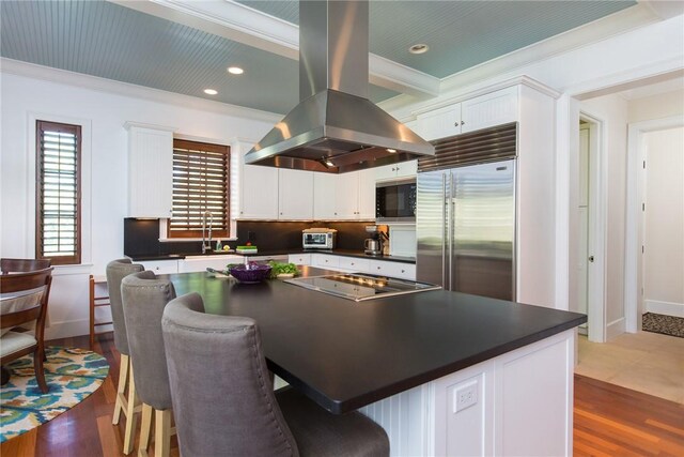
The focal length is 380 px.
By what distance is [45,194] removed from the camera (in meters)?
4.02

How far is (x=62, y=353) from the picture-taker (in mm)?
3639

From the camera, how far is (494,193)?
317 cm

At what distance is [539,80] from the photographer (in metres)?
3.36

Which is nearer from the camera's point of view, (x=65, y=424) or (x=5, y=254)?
(x=65, y=424)

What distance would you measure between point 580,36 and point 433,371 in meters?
3.31

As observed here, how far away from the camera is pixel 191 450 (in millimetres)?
1041

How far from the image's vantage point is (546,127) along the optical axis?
3275 mm

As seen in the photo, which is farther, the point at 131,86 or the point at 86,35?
the point at 131,86

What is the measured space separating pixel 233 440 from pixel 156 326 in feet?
2.37

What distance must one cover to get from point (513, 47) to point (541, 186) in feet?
4.23

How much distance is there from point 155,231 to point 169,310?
395cm

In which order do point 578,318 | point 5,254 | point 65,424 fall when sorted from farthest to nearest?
point 5,254 > point 65,424 > point 578,318

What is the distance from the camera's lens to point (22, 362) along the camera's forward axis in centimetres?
344

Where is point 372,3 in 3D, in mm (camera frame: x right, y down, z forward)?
(215, -1581, 2676)

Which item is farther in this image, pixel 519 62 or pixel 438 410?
pixel 519 62

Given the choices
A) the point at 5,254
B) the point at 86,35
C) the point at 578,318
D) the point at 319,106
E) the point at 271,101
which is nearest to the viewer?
the point at 578,318

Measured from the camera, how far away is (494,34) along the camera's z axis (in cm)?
314

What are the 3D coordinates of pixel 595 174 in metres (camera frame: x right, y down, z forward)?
(2.72, -0.57, 4.07)

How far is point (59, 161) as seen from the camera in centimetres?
409

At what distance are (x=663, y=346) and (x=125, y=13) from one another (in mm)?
5856

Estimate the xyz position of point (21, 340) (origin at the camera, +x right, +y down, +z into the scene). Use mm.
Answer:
(-2299, 806, 2729)

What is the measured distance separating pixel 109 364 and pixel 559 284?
13.3 ft
